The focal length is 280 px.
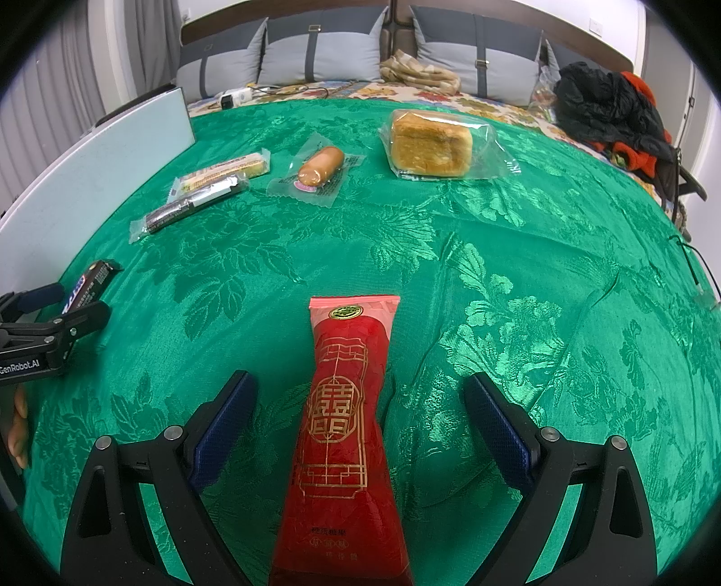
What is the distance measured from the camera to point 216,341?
0.423 ft

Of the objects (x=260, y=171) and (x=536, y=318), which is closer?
(x=536, y=318)

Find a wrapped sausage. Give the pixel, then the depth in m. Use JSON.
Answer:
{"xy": [320, 169], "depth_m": 0.202}

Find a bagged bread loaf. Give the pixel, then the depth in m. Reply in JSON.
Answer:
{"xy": [430, 144], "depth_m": 0.195}

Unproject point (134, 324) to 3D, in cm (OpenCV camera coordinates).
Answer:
(-14.1, 1.6, 13.4)

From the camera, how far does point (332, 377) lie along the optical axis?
0.089 metres

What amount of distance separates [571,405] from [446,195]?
0.173m

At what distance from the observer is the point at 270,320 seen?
5.39 inches

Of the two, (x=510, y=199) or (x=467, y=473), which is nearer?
(x=467, y=473)

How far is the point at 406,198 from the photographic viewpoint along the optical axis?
0.200 meters

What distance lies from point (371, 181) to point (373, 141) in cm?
9.5

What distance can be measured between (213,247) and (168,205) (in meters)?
0.076

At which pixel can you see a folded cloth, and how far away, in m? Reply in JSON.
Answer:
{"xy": [418, 75], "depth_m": 0.779}

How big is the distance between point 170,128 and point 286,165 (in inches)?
8.81

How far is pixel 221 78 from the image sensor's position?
36.03 inches

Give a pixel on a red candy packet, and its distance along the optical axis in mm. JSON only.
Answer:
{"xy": [345, 433], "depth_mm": 75}

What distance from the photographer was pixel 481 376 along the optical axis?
10.4cm

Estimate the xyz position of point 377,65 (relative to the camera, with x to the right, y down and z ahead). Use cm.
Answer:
(8.5, -96.3, 84.8)

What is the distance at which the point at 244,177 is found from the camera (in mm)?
205

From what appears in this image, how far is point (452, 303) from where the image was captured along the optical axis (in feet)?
0.464

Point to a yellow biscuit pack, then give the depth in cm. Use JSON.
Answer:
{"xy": [225, 174], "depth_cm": 21.1}

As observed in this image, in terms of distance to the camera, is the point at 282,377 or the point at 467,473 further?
the point at 282,377
